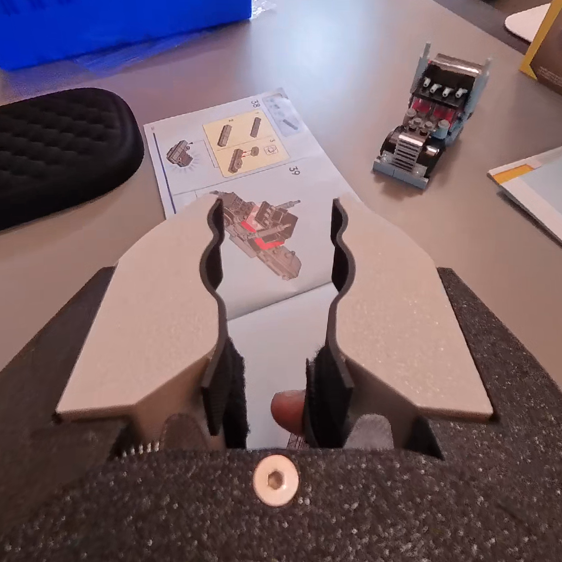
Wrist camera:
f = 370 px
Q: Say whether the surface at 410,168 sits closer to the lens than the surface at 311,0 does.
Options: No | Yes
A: Yes
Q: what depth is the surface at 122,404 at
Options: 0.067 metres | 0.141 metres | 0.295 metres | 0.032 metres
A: 0.067 metres
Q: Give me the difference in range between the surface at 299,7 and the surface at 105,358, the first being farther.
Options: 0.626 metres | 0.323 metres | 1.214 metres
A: 0.323 metres
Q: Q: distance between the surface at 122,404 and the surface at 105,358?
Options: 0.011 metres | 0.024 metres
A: 0.011 metres
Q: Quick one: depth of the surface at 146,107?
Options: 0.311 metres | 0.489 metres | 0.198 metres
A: 0.311 metres
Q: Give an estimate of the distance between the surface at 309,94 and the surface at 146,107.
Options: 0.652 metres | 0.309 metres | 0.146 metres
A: 0.146 metres
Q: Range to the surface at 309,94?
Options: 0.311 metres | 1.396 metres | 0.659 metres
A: 0.311 metres
